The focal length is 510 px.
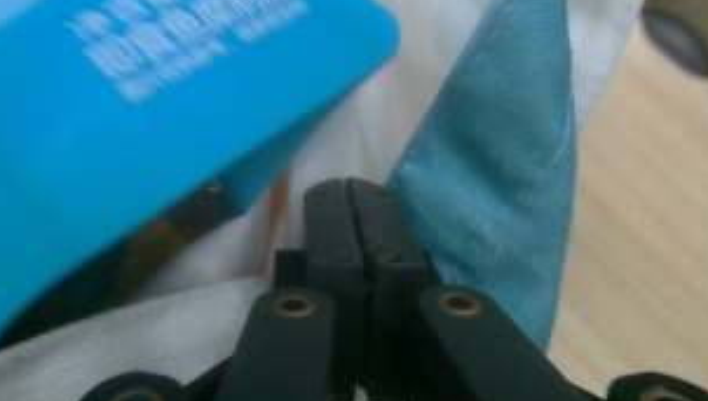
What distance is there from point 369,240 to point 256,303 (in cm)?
2.2

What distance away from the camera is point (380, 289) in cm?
7.9

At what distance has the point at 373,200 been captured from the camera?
3.94 inches

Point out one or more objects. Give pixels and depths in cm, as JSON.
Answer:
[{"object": "packet", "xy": [36, 118], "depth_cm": 7.2}]

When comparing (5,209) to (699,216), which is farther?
(699,216)

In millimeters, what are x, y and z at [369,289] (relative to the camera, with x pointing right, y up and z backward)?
(2, -14, -80)

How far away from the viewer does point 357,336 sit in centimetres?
7.9

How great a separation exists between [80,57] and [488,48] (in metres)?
0.089

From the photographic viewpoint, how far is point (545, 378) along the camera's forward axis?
0.194 feet

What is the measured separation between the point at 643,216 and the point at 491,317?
0.161m

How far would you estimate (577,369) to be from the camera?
179 mm

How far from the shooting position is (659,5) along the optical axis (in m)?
0.252

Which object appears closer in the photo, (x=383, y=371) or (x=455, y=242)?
(x=383, y=371)

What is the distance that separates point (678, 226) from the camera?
0.676ft

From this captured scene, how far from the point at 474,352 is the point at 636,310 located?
6.09 inches

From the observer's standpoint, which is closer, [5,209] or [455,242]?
[5,209]

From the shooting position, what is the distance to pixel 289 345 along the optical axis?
63 millimetres

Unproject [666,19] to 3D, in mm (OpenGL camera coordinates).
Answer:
(145, 85, -253)
